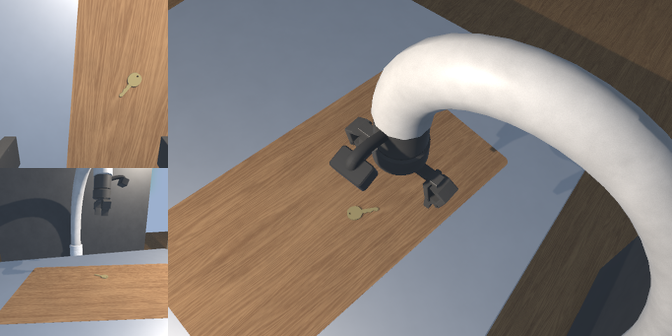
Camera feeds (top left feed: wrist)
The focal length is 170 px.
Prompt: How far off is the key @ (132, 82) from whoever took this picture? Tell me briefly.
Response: The key @ (132, 82) sits about 0.334 m away.

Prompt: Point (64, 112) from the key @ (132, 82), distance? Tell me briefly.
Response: Approximately 0.150 m.

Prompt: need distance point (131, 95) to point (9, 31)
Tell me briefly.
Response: Roughly 0.254 m in a straight line.

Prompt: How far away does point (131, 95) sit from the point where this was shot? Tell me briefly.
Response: The depth is 0.345 m.

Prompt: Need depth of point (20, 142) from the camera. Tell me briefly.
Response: 0.384 m or so.

